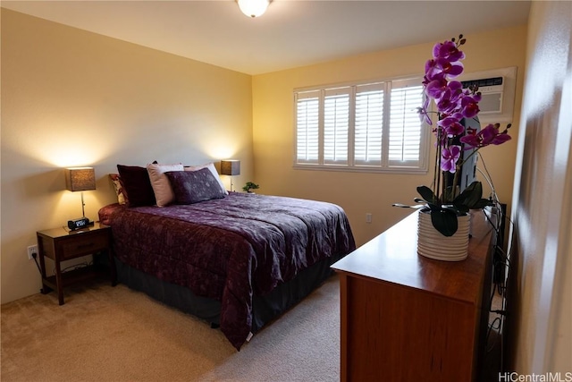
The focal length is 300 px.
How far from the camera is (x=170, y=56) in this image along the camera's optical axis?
3.71 metres

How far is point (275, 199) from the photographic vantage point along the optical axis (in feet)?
11.1

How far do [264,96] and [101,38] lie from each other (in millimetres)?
2291

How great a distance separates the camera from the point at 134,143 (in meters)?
3.46

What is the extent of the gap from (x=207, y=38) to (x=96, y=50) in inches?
44.0

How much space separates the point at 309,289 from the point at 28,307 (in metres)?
2.39

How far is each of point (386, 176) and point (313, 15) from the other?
2.02m

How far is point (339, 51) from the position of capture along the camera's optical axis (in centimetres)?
365

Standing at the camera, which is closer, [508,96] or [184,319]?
[184,319]

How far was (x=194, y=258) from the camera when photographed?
2.21 m

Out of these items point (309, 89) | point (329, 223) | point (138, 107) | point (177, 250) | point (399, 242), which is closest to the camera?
point (399, 242)

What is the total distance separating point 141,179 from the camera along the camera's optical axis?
3.13 m

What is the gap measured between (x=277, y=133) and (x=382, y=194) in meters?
1.86

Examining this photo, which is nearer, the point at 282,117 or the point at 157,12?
the point at 157,12

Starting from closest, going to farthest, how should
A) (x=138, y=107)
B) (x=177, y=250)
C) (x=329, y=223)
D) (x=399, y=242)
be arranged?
1. (x=399, y=242)
2. (x=177, y=250)
3. (x=329, y=223)
4. (x=138, y=107)

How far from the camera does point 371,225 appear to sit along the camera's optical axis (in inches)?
155

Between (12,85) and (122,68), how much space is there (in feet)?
3.31

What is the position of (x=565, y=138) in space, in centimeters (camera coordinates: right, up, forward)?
(53, 10, 58)

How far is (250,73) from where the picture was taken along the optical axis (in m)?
4.75

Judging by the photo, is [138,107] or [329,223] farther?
[138,107]

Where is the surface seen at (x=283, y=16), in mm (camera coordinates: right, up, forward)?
(-20, 1544, 2688)

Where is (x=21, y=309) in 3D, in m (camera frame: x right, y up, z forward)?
(-2.19, -0.98, 2.50)

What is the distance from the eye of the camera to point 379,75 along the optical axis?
12.1 feet
